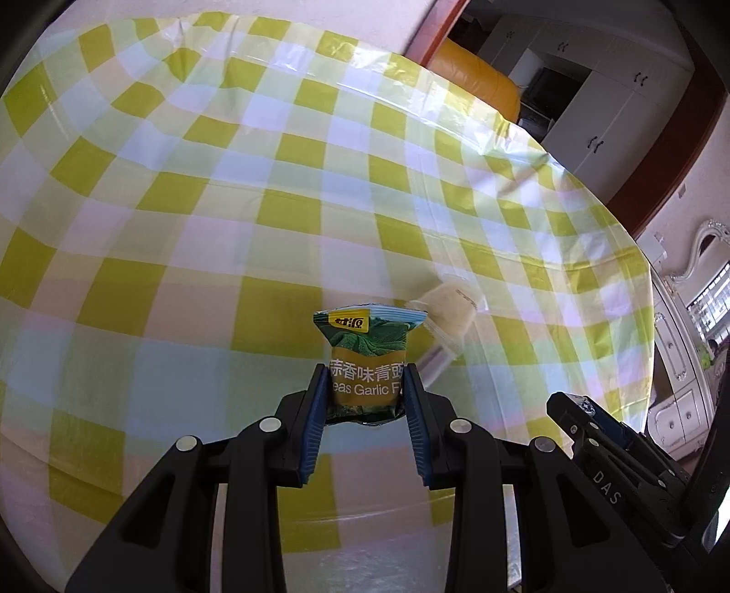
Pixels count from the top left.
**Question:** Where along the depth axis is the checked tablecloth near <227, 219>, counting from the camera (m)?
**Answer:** 0.199m

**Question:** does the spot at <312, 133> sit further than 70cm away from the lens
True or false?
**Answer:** False

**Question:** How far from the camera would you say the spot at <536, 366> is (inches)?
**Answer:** 9.7in

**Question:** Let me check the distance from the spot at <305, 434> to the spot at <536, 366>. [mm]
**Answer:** 260mm

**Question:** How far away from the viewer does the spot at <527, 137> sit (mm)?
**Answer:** 427mm

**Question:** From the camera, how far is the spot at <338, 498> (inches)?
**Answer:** 4.7in

